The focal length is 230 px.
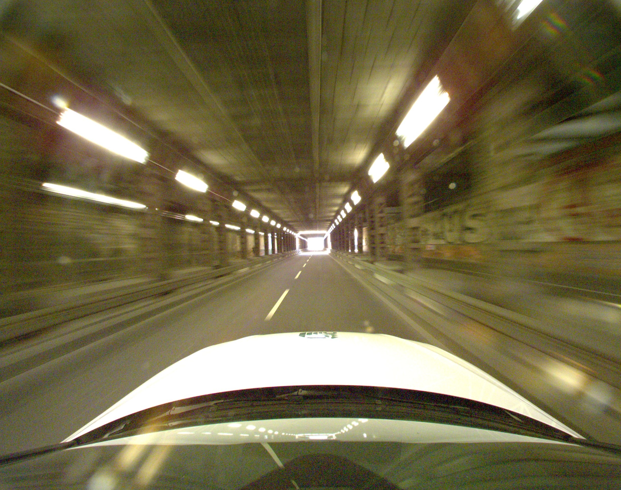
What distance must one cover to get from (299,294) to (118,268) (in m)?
11.6

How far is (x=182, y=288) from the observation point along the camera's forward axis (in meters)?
7.69

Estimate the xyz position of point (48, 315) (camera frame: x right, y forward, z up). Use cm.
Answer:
(-429, 374, -114)

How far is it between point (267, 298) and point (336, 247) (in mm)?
27894

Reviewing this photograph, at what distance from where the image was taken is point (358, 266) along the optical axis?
13.7 m

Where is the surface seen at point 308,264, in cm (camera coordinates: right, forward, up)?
(-49, 1936, -168)

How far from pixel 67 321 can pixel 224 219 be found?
27.6 ft

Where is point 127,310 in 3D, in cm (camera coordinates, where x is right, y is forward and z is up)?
(-435, 540, -155)

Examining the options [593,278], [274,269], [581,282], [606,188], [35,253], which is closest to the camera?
[581,282]

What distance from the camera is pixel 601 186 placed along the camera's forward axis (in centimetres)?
723

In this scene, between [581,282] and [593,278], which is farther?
[593,278]

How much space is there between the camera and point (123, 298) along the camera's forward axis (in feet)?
17.4

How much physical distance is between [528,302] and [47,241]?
1498 cm

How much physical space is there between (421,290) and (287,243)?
33462 millimetres

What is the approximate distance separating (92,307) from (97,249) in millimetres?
9774

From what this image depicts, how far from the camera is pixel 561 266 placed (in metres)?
8.41

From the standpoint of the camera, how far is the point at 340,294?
7.19 m

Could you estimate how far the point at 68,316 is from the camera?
4.06m

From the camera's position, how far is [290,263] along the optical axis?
21751 mm

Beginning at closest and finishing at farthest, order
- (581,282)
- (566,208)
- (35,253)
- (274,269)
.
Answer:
(581,282), (566,208), (35,253), (274,269)

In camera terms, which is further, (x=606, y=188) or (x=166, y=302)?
(x=606, y=188)

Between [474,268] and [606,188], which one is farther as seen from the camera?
[474,268]

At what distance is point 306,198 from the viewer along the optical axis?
53.2 feet
